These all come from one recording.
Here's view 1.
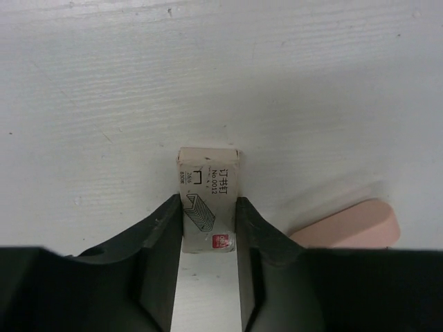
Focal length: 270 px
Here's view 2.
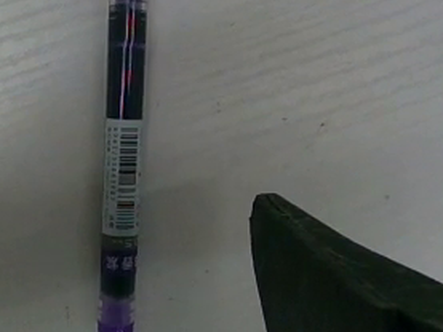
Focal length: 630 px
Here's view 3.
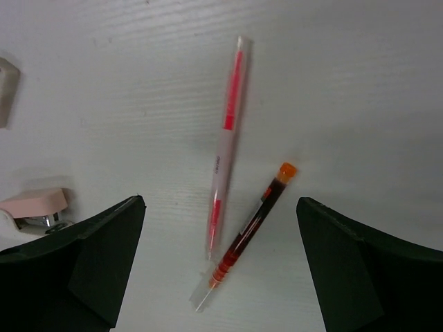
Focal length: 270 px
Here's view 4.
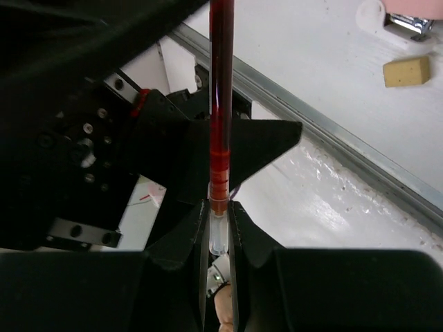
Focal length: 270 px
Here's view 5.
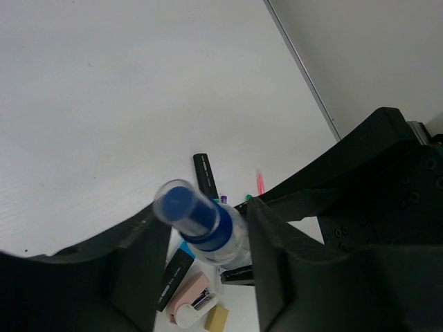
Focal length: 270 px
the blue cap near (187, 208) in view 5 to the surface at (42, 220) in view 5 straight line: 26.0 centimetres
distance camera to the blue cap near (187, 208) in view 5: 9.5 centimetres
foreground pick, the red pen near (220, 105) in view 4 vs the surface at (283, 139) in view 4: the red pen near (220, 105) in view 4
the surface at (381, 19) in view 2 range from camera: 17.2 centimetres
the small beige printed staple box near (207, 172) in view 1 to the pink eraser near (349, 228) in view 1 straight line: 8.0 centimetres
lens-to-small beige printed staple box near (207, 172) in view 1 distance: 12.7 centimetres
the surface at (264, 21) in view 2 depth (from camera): 16.4 centimetres
